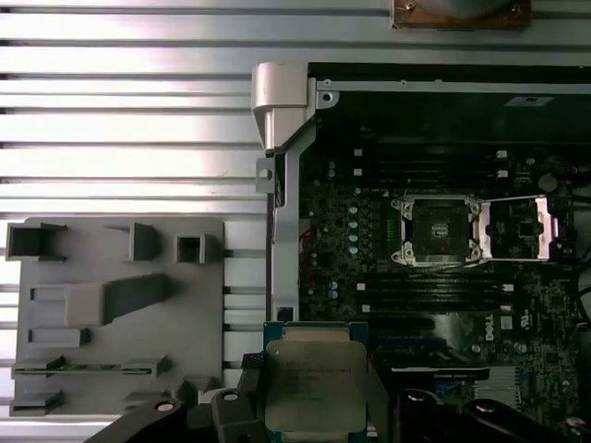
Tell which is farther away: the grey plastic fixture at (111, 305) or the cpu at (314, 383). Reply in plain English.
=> The grey plastic fixture is further.
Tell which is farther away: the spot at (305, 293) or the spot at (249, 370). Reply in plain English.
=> The spot at (305, 293) is further.
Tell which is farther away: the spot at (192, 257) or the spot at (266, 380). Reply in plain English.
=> The spot at (192, 257) is further.
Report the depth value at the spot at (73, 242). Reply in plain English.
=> Looks like 0.394 m.
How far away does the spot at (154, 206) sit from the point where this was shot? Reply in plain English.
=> About 0.403 m from the camera.
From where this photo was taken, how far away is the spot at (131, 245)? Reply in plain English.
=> It's about 0.355 m away.
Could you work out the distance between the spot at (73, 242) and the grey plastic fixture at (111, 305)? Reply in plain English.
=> Estimated: 0.172 m.
